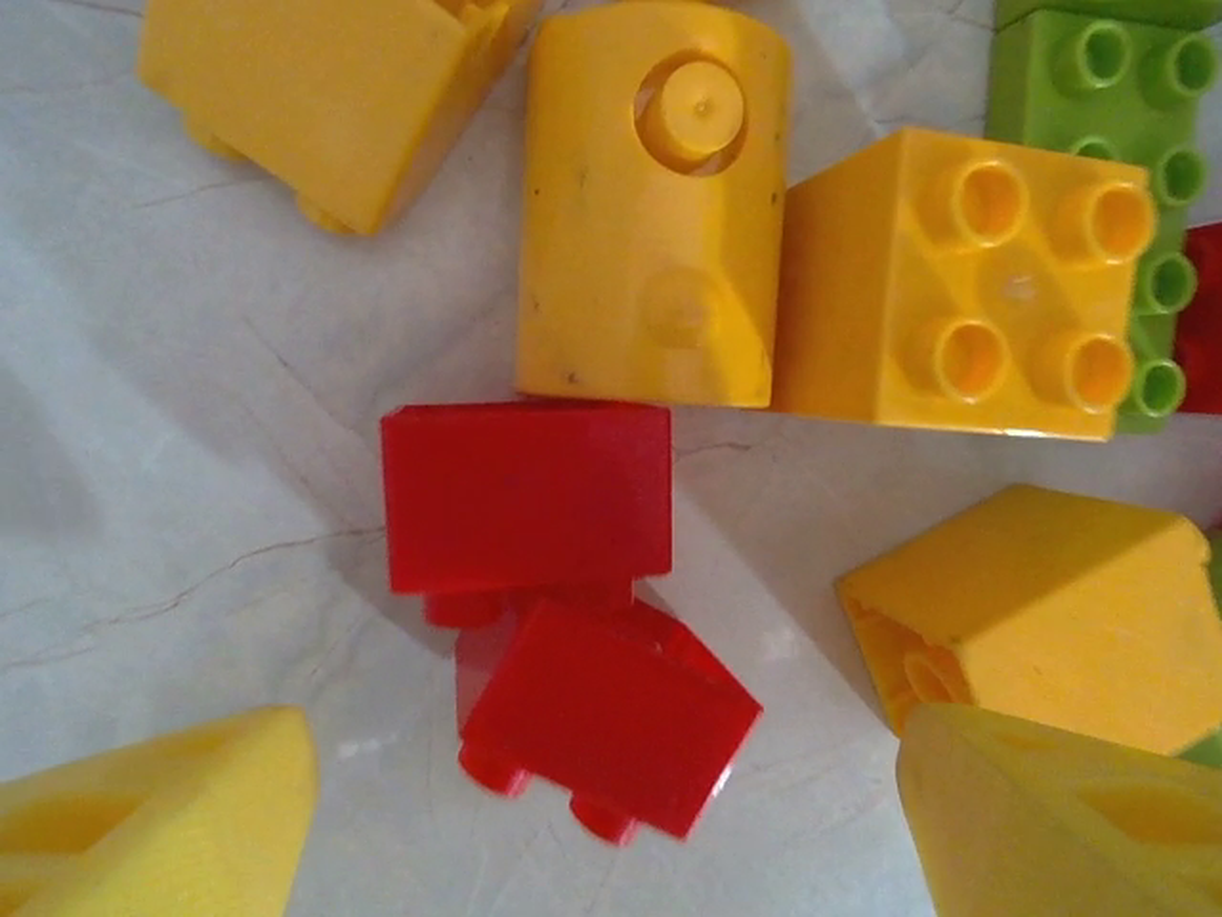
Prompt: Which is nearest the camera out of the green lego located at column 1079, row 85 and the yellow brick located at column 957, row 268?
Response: The nearer one is the yellow brick.

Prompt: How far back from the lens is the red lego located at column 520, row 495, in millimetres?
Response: Looks like 80 millimetres.

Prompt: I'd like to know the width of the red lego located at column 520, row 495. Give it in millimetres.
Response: About 20 millimetres across.

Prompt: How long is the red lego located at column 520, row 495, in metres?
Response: About 0.031 metres.

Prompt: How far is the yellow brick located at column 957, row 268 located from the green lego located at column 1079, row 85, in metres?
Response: Best guess: 0.056 metres.

